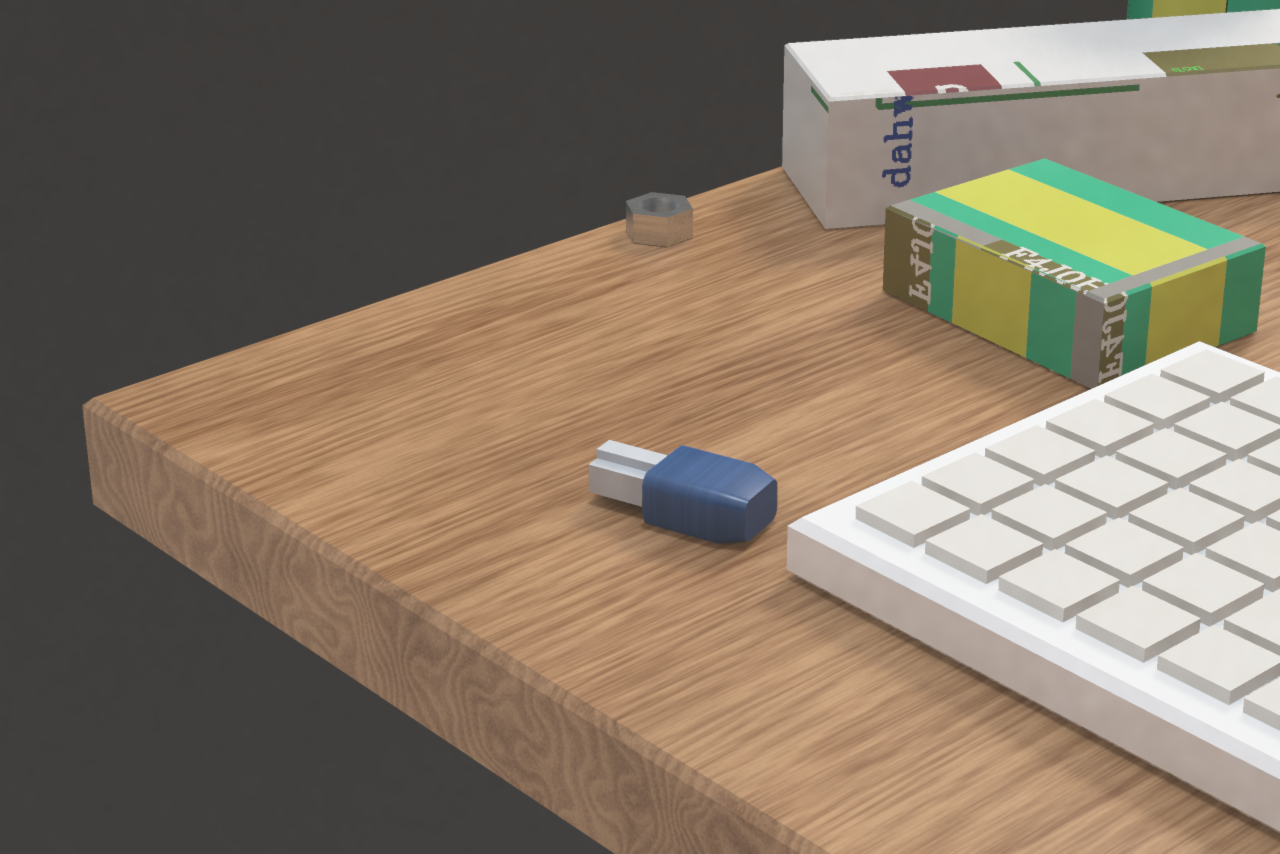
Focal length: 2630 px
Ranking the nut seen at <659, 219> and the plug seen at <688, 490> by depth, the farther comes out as the nut.
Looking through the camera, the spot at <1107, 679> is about 470 millimeters away.
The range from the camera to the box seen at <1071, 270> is 611 millimeters.
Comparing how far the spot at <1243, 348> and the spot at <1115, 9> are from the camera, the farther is the spot at <1115, 9>.
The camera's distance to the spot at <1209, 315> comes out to 621 millimeters.
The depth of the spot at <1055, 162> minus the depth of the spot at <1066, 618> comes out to 212 millimeters.
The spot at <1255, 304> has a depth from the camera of 630 millimeters.
